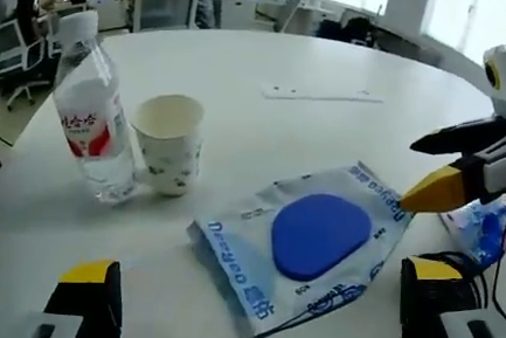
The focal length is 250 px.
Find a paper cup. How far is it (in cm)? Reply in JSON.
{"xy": [170, 144], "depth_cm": 18.6}
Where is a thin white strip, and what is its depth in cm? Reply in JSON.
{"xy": [314, 92], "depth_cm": 47.9}
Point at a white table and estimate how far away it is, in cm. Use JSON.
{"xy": [241, 124], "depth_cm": 35.4}
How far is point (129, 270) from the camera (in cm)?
17.2
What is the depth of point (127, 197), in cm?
22.7
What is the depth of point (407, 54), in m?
2.025
